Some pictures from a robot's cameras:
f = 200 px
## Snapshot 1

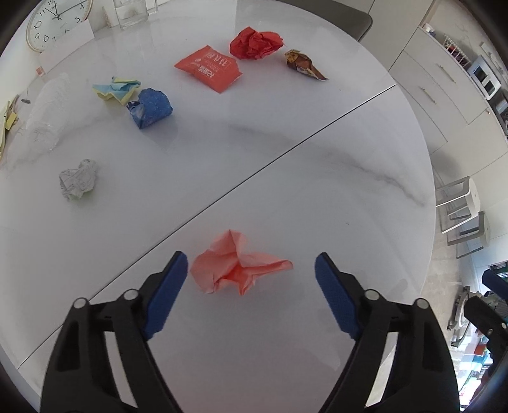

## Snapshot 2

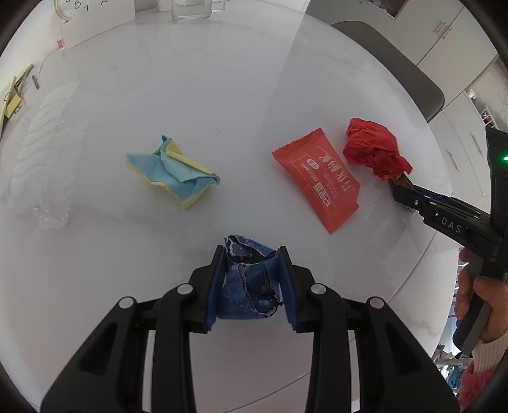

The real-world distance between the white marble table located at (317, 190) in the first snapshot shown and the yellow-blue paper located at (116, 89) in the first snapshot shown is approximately 25 cm.
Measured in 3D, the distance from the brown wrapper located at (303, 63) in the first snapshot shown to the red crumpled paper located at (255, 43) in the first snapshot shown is 7 cm.
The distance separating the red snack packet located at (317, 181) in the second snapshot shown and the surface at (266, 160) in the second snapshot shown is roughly 5 cm.
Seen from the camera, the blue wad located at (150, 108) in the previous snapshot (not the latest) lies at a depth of 14 cm.
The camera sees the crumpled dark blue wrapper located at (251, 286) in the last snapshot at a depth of 9 cm.
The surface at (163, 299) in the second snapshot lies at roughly 7 cm from the camera.
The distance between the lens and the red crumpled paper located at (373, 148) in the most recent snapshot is 15 cm.
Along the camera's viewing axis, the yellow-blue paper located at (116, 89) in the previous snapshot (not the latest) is 16 cm out.
